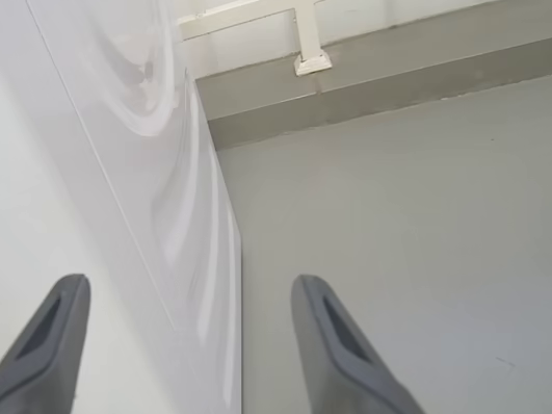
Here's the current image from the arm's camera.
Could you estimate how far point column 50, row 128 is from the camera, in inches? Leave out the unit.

8.6

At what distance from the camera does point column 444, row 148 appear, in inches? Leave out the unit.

32.5

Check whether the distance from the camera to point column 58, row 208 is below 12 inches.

Yes

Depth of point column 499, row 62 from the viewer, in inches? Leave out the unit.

35.9

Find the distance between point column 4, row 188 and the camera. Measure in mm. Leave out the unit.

217

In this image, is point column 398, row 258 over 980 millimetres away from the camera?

No

